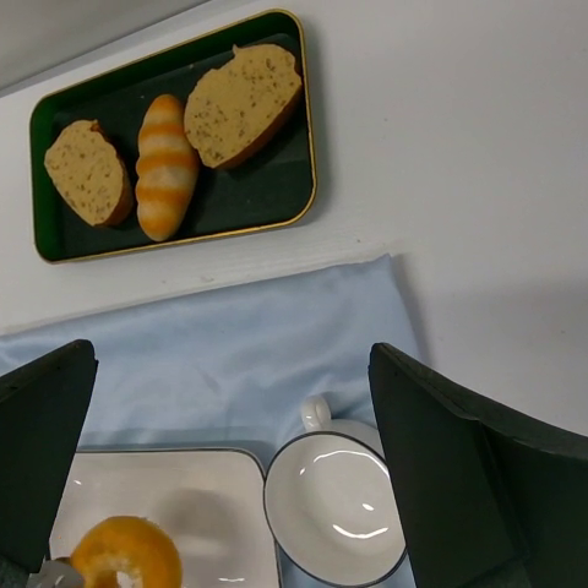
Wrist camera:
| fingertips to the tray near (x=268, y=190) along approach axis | 24.8 cm |
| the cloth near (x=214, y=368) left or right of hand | Left |
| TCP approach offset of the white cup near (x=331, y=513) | 2.4 cm |
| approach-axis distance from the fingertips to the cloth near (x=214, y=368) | 14.2 cm |
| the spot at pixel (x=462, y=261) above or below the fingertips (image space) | Above |
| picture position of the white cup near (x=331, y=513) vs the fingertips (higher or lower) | Lower |
